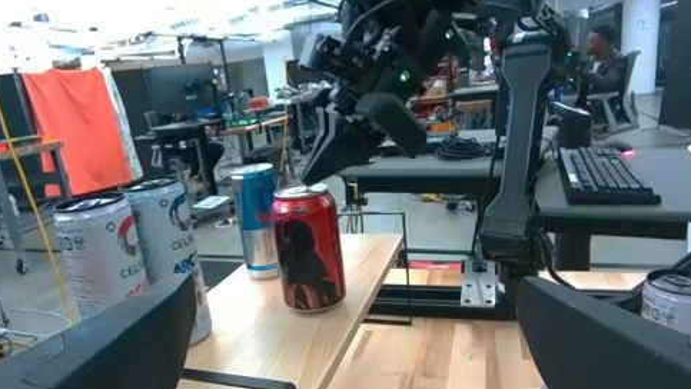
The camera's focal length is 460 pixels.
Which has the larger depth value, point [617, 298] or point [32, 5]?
point [32, 5]
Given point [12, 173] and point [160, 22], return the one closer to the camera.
point [12, 173]
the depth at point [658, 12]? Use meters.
4.52 metres
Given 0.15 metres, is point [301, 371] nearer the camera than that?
no
